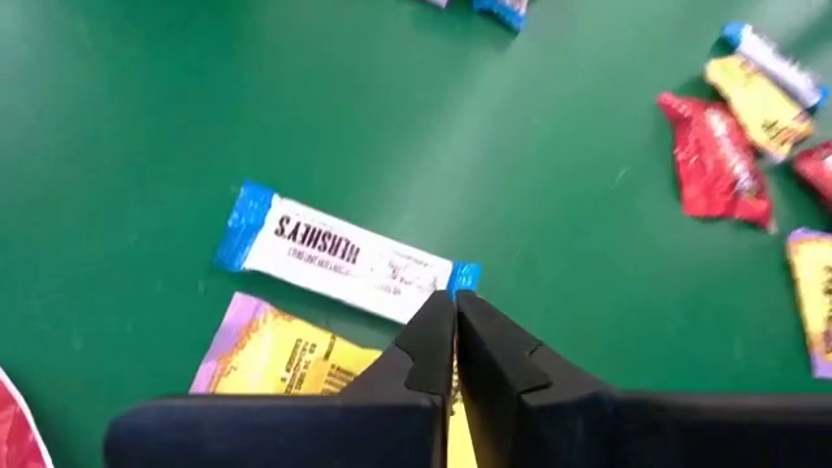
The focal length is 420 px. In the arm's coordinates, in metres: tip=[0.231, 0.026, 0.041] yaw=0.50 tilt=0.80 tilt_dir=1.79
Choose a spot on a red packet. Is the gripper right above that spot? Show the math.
Red packet: pixel (720, 177)
Spot straight below the gripper: (407, 344)
Offset right in the picture ≈ 0.181 m
Offset up in the picture ≈ 0.100 m
Picture right, in the arm's axes = (cos(yaw), sin(yaw)) = (cos(0.50), sin(0.50)) = (0.878, 0.479)
Picture up, in the arm's axes = (-sin(yaw), cos(yaw)) = (-0.479, 0.878)
Move = offset right × picture right + offset up × picture up = 0.181 × (0.878, 0.479) + 0.100 × (-0.479, 0.878) = (0.111, 0.174) m
New position = tip + move = (0.231, 0.026) + (0.111, 0.174) = (0.342, 0.200) m
Length of the move = √(0.111² + 0.174²) = 0.206 m
Lined up (within 0.02 m)? 0.206 ≥ 0.02, so no
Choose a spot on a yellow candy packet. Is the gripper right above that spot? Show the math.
Yellow candy packet: pixel (775, 121)
Spot straight below the gripper: (407, 344)
Offset right in the picture ≈ 0.245 m
Offset up in the picture ≈ 0.152 m
Picture right, in the arm's axes = (cos(yaw), sin(yaw)) = (cos(0.50), sin(0.50)) = (0.878, 0.479)
Picture up, in the arm's axes = (-sin(yaw), cos(yaw)) = (-0.479, 0.878)
Move = offset right × picture right + offset up × picture up = 0.245 × (0.878, 0.479) + 0.152 × (-0.479, 0.878) = (0.142, 0.251) m
New position = tip + move = (0.231, 0.026) + (0.142, 0.251) = (0.373, 0.277) m
Length of the move = √(0.142² + 0.251²) = 0.288 m
Lined up (within 0.02 m)? 0.288 ≥ 0.02, so no
